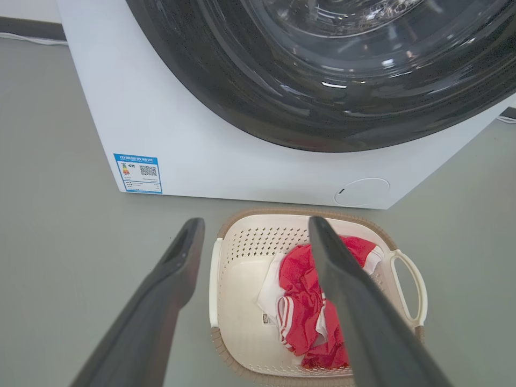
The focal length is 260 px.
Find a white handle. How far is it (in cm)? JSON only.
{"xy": [220, 239], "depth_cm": 36.4}
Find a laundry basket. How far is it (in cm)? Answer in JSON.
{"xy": [263, 231], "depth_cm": 45.2}
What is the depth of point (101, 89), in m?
0.322
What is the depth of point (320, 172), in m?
0.478
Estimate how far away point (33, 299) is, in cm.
40.6
